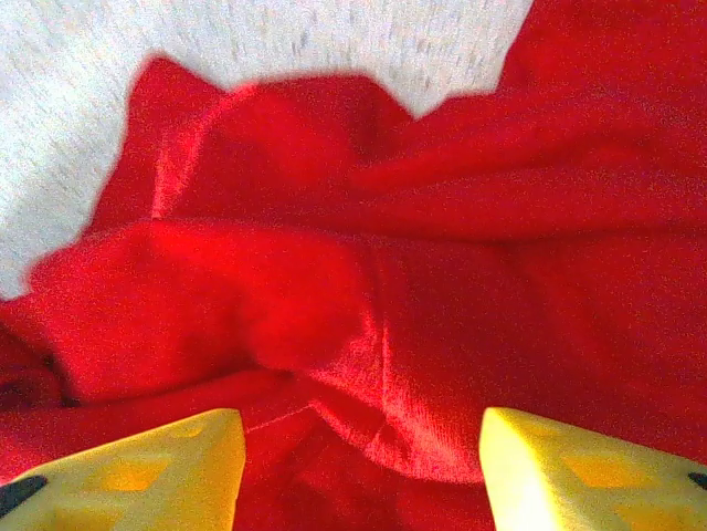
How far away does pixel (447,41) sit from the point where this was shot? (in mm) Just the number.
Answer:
197
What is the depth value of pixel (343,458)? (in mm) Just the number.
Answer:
153
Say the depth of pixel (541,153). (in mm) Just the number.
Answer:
155
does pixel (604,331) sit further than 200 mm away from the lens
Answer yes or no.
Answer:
no
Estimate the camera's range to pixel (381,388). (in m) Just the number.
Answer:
0.125
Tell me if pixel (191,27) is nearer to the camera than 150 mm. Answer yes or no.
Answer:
no
